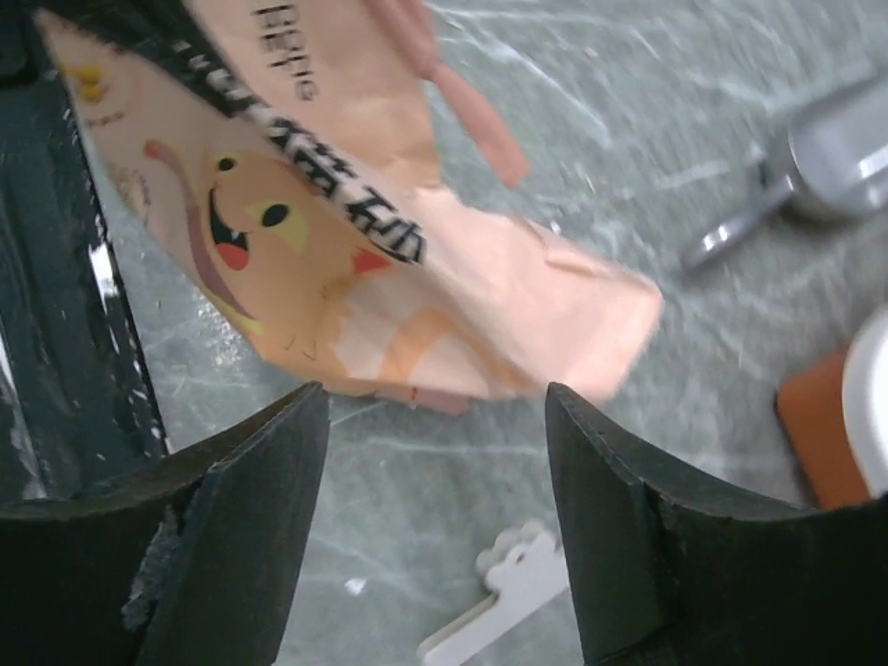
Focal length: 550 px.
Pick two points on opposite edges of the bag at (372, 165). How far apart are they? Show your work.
True size ≈ 14.2 cm
Edges: (211, 298), (468, 87)
Size in pixels = √((468 − 211)² + (298 − 87)²) = 333 px
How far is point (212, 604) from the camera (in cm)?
8.0
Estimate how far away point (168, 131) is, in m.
0.21
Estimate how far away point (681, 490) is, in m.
0.08
